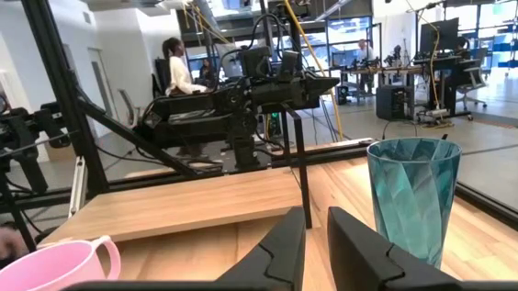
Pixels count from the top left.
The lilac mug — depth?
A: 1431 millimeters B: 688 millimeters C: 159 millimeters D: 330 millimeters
D

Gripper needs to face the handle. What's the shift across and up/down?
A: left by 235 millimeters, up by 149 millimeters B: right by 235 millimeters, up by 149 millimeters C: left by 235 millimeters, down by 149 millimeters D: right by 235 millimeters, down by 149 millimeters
C

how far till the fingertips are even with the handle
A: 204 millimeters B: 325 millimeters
A

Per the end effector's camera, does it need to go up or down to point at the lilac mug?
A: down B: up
A

